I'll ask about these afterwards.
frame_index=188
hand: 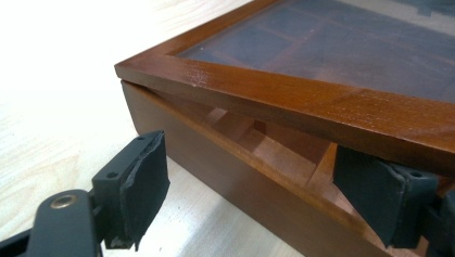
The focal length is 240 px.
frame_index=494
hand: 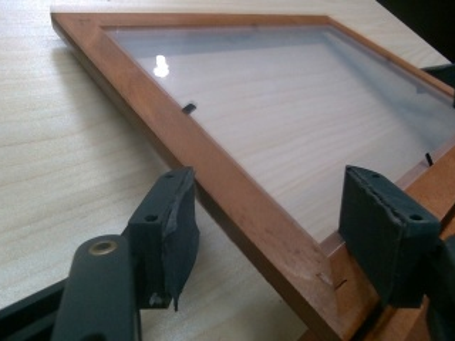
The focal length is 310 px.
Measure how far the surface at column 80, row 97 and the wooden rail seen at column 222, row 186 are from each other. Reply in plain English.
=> Looks like 10.4 cm.
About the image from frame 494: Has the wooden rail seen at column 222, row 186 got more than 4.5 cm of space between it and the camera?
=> yes
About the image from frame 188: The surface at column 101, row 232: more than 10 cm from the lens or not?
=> no
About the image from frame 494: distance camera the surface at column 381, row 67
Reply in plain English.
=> About 29.0 cm from the camera.
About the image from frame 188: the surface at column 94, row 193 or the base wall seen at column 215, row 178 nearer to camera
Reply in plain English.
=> Going with the surface at column 94, row 193.
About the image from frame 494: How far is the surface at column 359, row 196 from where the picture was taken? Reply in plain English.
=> Depth: 8.5 cm.
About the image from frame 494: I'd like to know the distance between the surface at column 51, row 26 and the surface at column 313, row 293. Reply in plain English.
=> Looks like 19.6 cm.
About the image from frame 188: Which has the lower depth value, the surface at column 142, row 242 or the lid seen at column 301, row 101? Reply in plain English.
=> Closer: the lid seen at column 301, row 101
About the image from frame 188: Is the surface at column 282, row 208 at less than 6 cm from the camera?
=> no
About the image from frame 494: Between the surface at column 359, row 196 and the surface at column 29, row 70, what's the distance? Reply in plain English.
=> Straight line: 16.2 cm.
